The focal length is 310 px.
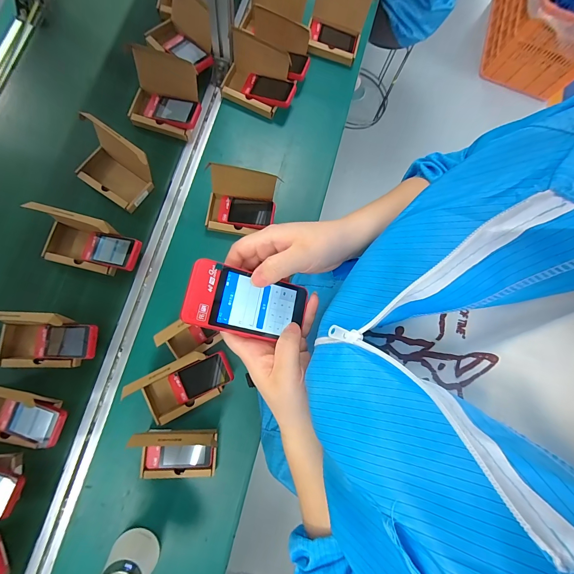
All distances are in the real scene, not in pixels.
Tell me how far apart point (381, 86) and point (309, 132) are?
126.6cm

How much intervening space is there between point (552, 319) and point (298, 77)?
31.30 inches

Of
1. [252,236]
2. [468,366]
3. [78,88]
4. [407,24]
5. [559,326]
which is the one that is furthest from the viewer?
[407,24]

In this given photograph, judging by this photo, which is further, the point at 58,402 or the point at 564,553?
the point at 58,402

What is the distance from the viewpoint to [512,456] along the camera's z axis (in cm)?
14.1

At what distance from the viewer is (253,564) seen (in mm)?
1286

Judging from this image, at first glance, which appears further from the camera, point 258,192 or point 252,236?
point 258,192

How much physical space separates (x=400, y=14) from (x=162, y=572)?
1.732 meters

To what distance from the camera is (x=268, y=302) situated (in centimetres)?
30.8

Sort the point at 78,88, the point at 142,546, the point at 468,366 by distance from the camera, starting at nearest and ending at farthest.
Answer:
the point at 468,366 → the point at 142,546 → the point at 78,88

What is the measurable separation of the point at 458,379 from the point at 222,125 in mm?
797

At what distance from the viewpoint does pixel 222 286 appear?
0.954 ft

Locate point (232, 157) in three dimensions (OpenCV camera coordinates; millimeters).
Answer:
(-134, -315, 745)

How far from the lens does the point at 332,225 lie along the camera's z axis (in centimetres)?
31.6

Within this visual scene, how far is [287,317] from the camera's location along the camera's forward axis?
31.2cm

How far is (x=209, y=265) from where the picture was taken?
289 mm

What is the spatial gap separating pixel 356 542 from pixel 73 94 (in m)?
1.095

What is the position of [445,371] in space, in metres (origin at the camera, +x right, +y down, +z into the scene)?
(0.116, 0.062, 0.224)

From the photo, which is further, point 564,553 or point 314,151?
point 314,151

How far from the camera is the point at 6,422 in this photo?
583 mm

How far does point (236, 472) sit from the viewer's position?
61.4cm

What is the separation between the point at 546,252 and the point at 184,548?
2.382 ft

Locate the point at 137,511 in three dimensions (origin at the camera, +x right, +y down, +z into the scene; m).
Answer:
(-0.284, 0.426, 0.580)
